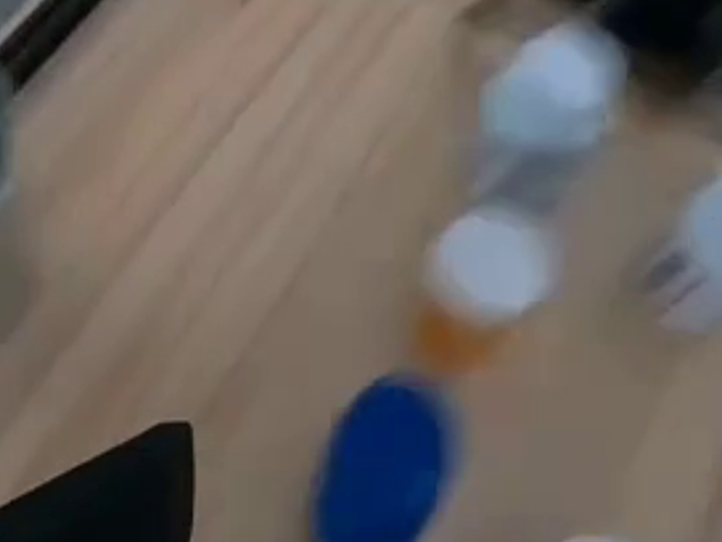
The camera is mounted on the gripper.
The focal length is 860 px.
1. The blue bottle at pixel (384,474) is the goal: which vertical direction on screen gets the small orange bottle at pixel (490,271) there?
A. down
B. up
A
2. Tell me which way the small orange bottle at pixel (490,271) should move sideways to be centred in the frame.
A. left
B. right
A
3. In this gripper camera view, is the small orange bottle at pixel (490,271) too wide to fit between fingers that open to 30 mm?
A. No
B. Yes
B
